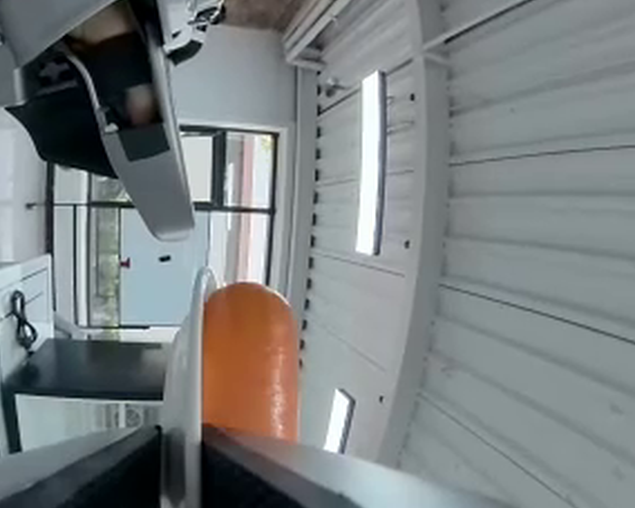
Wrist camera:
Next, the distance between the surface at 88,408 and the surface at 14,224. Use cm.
Around 228.0 cm.

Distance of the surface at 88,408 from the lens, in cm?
Somewhere near 60.9 cm.

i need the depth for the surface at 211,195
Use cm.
I'd say 373.4 cm.

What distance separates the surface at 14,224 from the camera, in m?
Maybe 1.882 m.

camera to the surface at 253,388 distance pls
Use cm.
Around 12.2 cm.

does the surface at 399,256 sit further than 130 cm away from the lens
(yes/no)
Yes

